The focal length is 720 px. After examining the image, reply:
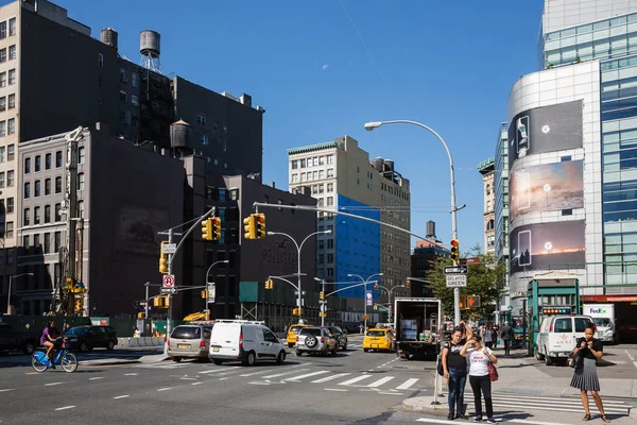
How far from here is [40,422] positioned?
1312 centimetres

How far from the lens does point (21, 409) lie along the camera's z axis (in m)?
14.9

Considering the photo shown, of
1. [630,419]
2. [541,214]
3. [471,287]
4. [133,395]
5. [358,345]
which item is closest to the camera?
[630,419]

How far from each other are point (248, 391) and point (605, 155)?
200 ft

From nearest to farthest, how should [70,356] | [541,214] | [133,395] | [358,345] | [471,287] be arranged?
[133,395]
[70,356]
[471,287]
[358,345]
[541,214]

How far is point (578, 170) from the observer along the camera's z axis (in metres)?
72.1

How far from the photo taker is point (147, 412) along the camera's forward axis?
14828 mm

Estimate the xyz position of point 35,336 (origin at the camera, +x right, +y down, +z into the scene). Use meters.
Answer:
(-16.36, 7.15, 41.72)

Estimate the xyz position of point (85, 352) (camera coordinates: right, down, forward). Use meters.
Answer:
(-13.90, 8.33, 43.03)

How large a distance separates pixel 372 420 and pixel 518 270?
212ft

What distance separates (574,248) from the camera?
236 feet

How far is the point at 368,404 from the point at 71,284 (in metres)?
35.8

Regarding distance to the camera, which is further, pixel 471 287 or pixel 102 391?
pixel 471 287

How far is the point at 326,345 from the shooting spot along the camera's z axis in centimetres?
4128

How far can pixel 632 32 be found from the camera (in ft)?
250

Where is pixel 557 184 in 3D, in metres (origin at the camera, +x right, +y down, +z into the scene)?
(24.14, -2.84, 72.75)

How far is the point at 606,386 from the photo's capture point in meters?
23.2

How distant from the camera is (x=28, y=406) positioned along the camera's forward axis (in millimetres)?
15414

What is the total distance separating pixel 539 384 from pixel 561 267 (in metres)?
51.0

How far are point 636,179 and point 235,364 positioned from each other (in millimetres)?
53392

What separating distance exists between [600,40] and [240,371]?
6658cm

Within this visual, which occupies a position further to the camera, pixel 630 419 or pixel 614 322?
pixel 614 322

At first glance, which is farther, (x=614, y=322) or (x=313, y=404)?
(x=614, y=322)
